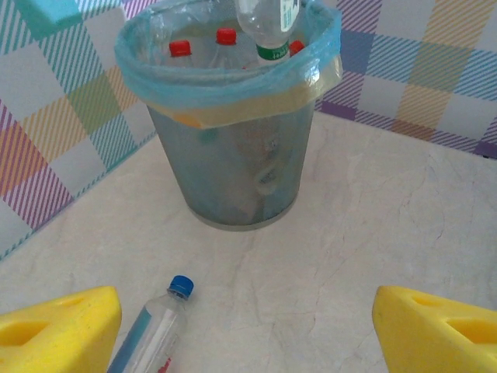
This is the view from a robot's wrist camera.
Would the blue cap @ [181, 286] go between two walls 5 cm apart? yep
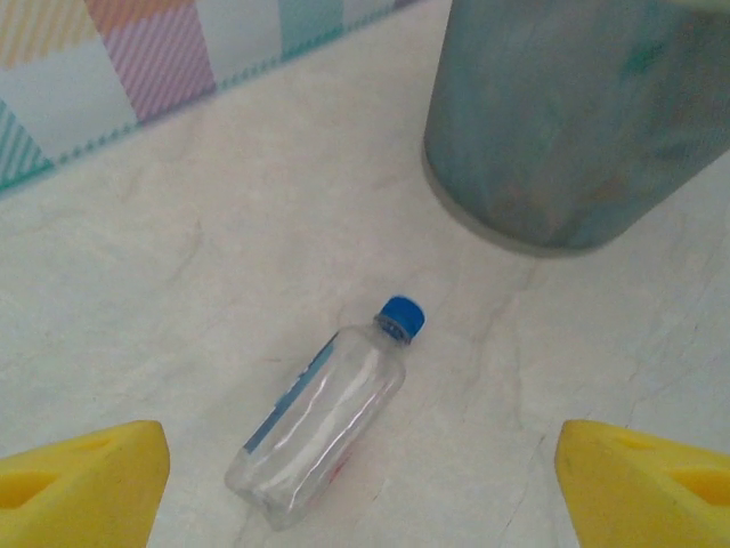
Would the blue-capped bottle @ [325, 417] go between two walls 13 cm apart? yep
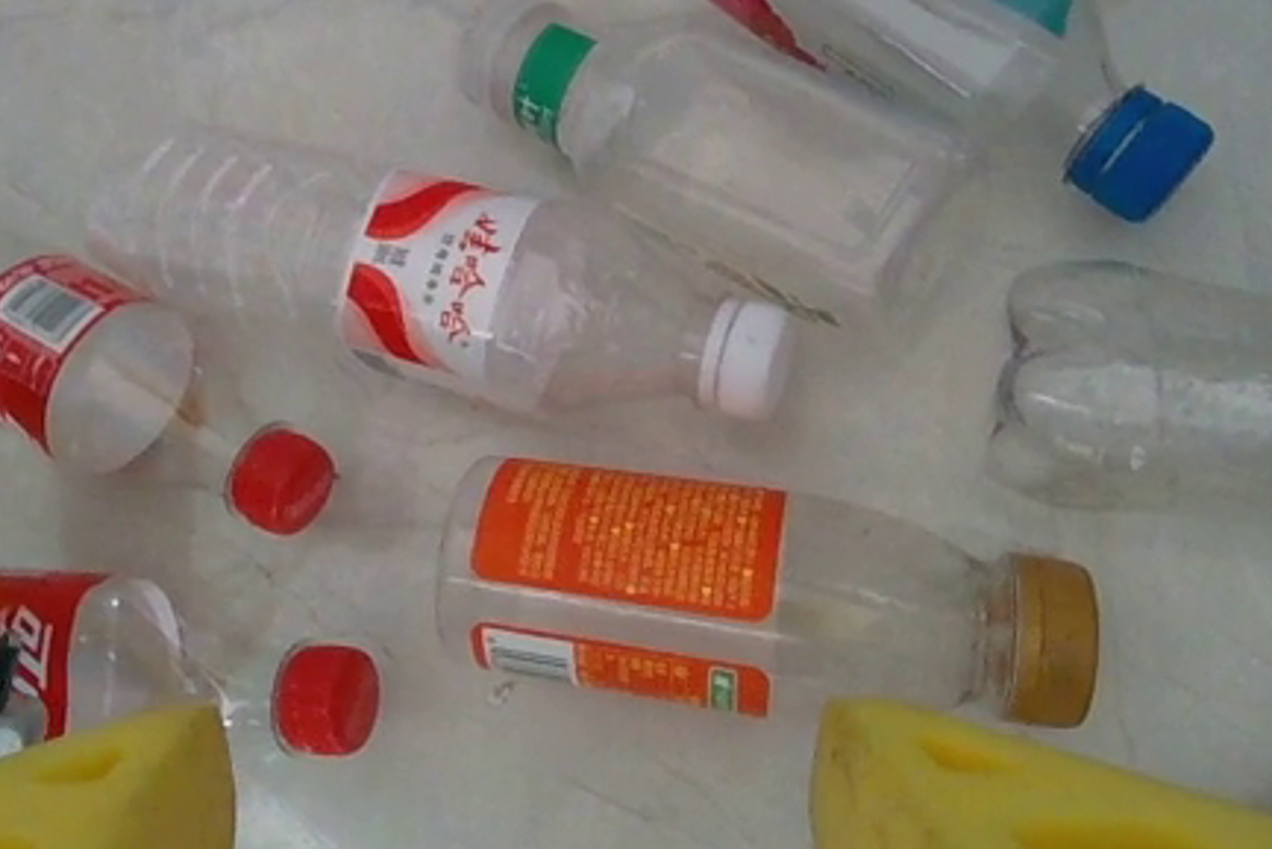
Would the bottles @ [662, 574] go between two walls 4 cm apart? nope
